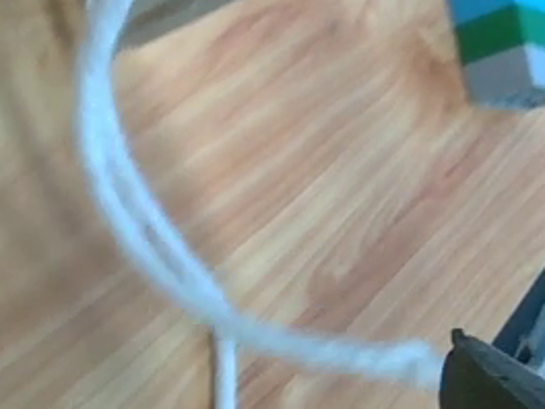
1. How far is it from pixel [112, 325] over to pixel [327, 337]?
A. 3.6 inches
B. 1.4 inches
C. 2.2 inches
D. 5.8 inches
A. 3.6 inches
2. How far is it from pixel [153, 397] over to pixel [112, 393]?
0.6 inches
3. How far is it from pixel [193, 112] over to pixel [287, 269]?
A. 2.4 inches
B. 1.1 inches
A. 2.4 inches
4. What's farther from the viewpoint: pixel [193, 112] or pixel [153, 397]?
A. pixel [193, 112]
B. pixel [153, 397]
A. pixel [193, 112]
5. closer to camera: pixel [203, 79] or pixel [112, 325]?
A. pixel [112, 325]
B. pixel [203, 79]
A. pixel [112, 325]
